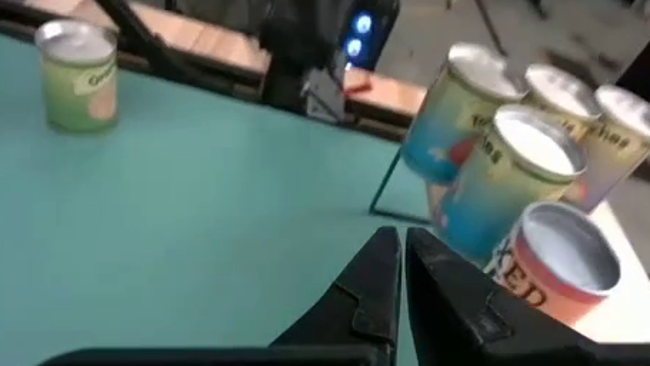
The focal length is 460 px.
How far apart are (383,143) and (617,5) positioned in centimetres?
532.7

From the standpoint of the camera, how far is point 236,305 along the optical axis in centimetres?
42.4

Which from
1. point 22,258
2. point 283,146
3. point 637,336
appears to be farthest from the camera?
point 283,146

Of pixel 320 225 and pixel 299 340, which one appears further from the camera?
pixel 320 225

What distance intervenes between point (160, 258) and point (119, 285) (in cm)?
4.1

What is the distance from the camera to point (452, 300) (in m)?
0.07

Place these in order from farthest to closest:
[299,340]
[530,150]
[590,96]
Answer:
[590,96]
[530,150]
[299,340]

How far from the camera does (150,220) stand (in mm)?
462

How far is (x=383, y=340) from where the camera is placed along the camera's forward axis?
60mm

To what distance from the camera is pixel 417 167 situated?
380 millimetres

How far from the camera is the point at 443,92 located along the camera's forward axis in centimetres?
33.9

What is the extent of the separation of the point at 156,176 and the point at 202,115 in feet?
0.38

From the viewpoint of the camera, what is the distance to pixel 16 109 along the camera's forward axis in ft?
1.68

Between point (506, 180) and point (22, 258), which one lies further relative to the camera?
point (22, 258)

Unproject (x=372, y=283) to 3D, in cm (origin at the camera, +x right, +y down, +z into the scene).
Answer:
(0.8, 1.6, 7.6)

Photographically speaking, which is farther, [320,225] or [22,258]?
[320,225]

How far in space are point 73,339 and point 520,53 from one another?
3.32 m

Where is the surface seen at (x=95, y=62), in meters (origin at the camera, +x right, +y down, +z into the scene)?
(-0.218, -0.116, 0.459)

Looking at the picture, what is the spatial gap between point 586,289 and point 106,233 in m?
0.39

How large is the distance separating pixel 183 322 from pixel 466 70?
0.30 meters

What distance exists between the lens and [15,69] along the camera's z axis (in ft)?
1.81

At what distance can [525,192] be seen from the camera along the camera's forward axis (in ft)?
0.92

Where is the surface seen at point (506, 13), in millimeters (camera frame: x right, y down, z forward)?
(1485, -1384, 3618)
